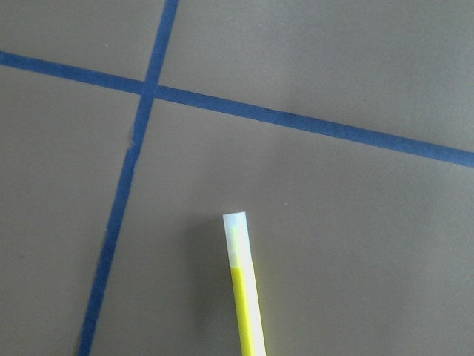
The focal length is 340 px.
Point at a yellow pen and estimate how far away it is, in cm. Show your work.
Pixel: (252, 344)
Edges: (233, 286), (256, 283)
Size in pixels = √((256 - 233)² + (286 - 283)²) = 23 px
Real size ≈ 1.5 cm
Distance from the camera = focal length × real size / size in pixels = 340 × 1.5 / 23 = 22.2 cm
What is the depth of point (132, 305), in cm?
24.3
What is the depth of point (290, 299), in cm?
23.8
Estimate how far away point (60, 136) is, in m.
0.251
